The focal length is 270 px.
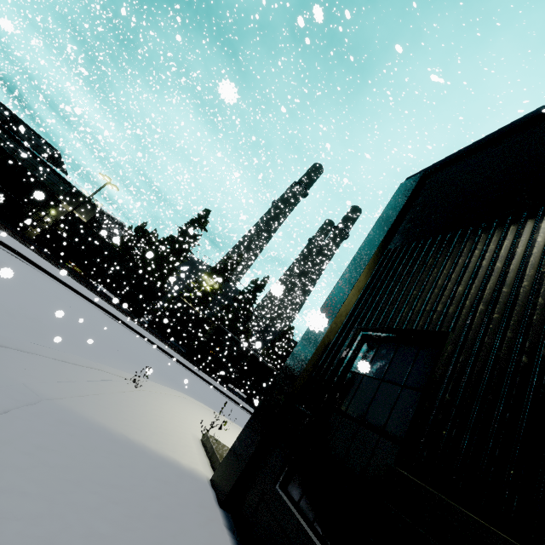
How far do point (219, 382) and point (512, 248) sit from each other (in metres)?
29.9

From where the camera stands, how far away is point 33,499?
1.91 metres

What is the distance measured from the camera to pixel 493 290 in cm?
310

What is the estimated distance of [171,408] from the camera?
6.77m

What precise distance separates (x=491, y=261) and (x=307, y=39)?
23.1ft

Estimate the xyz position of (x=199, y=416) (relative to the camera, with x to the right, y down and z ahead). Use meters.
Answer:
(-2.17, 4.30, 8.12)

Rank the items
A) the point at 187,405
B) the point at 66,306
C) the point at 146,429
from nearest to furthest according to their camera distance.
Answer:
the point at 146,429
the point at 187,405
the point at 66,306

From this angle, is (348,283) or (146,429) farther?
(348,283)

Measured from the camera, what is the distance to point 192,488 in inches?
146

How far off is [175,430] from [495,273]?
19.6 feet

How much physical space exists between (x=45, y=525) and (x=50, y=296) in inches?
441

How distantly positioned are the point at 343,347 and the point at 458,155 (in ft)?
16.2

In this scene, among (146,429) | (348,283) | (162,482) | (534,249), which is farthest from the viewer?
(348,283)

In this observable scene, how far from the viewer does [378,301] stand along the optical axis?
4605 mm

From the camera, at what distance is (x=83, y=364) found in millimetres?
5098

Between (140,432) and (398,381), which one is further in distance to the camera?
(140,432)

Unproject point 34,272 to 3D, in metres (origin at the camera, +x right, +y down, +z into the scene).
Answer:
(-11.28, 0.02, 12.91)

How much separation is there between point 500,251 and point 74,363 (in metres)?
6.77

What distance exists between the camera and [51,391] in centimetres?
339

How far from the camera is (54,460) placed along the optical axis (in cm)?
238

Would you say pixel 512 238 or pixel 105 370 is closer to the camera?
pixel 512 238

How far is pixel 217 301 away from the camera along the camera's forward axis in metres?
45.7

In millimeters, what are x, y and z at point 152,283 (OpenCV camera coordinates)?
(-13742, 1214, 31078)
